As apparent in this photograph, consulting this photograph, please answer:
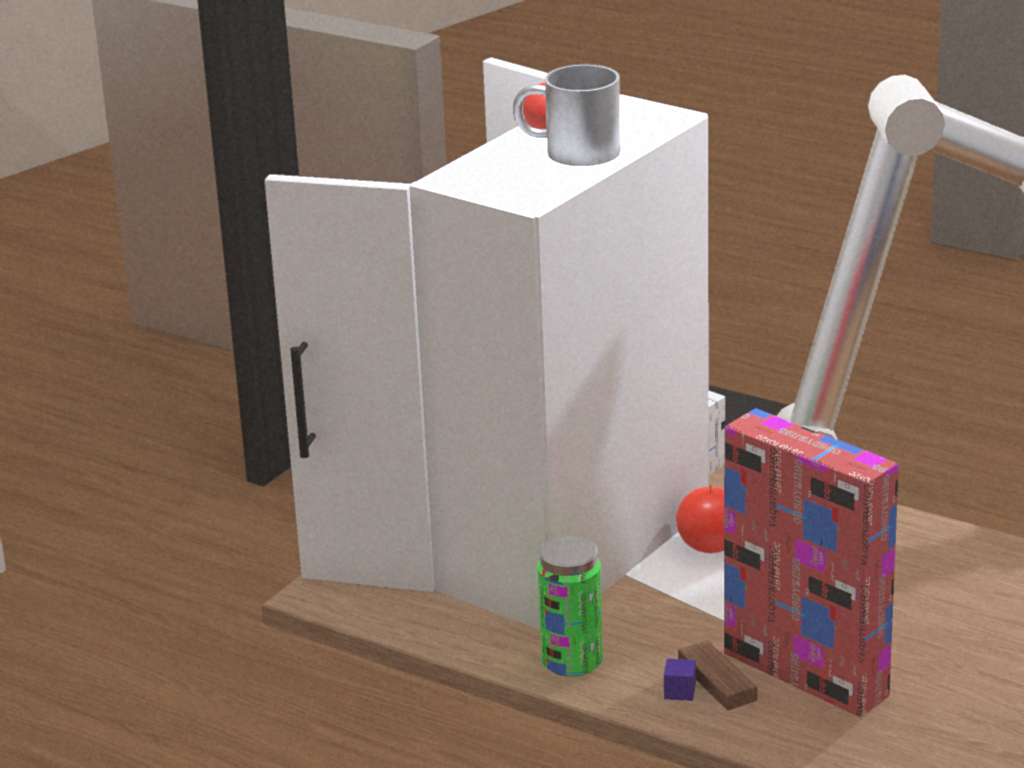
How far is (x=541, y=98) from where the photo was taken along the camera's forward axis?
2.681 metres

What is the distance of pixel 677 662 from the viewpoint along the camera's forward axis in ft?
8.651

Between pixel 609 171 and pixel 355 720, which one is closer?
pixel 609 171

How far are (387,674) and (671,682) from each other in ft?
5.793

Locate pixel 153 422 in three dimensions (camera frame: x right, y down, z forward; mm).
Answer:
(-757, 81, 5194)

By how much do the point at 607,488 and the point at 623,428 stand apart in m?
0.070

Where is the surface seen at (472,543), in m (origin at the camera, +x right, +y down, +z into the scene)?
(-0.044, 0.180, 2.768)

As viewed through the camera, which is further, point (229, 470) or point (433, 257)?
point (229, 470)

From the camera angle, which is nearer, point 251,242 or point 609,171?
point 609,171

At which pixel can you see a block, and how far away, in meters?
[720, 676], 2.631 meters

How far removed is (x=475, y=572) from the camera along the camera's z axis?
2.784 metres

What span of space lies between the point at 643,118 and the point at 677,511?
468 mm

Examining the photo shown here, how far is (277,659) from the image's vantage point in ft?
14.391

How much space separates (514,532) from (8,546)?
2276mm

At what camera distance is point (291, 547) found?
4.724 metres

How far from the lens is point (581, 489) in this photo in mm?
2723

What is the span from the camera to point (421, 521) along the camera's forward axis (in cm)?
278.8

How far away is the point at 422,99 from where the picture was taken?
16.046 ft

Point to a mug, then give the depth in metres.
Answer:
(577, 115), 2.603 metres
